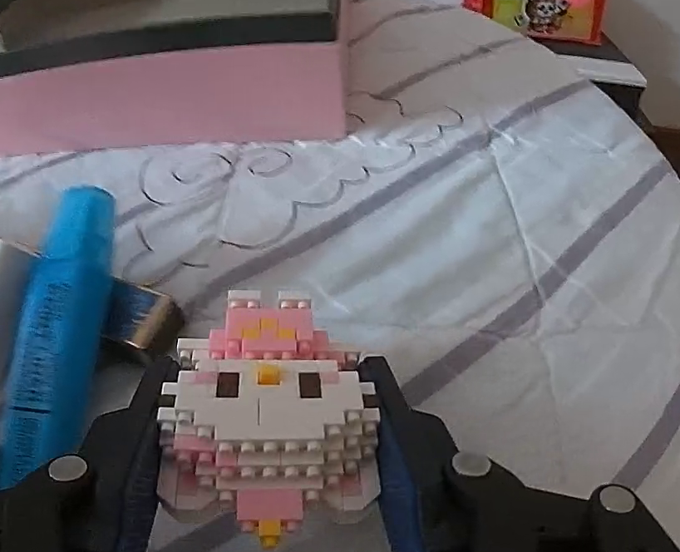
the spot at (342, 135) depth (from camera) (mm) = 214
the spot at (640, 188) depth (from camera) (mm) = 187
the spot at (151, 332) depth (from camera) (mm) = 137
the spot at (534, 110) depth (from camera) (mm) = 226
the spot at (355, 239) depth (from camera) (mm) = 171
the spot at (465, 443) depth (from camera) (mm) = 122
